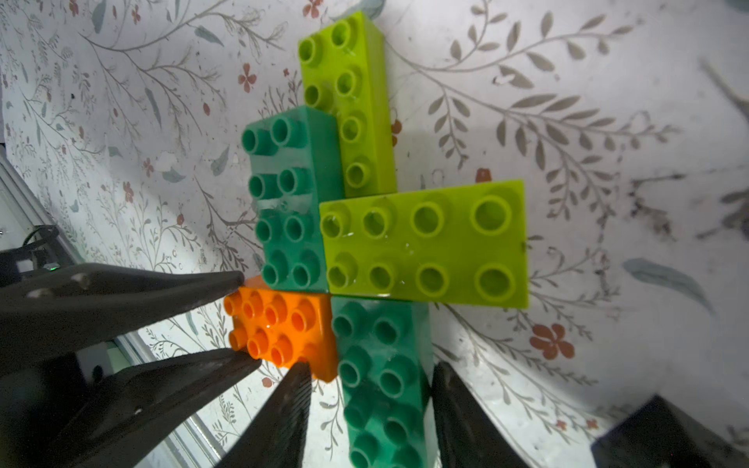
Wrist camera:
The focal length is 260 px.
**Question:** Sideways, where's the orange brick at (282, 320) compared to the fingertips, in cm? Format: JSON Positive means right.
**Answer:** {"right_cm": -3.7}

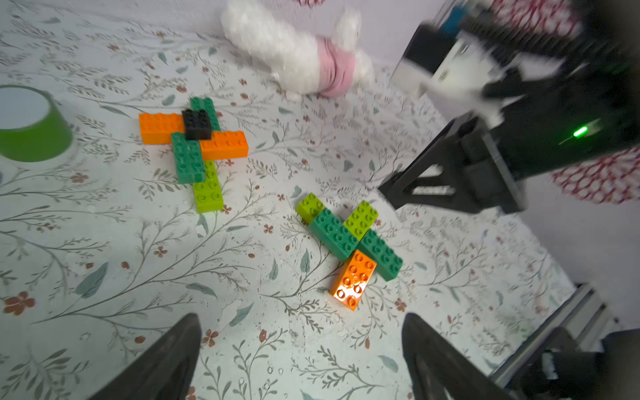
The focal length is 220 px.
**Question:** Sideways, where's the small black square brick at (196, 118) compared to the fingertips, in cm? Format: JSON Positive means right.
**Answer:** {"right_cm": -13.9}

